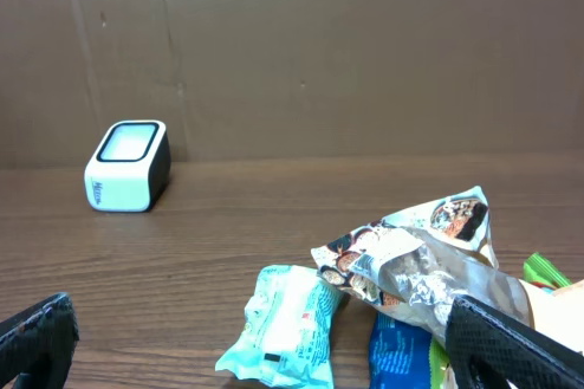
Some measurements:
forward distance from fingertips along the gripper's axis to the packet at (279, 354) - 0.11 meters
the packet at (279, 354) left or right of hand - right
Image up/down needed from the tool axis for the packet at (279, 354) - down
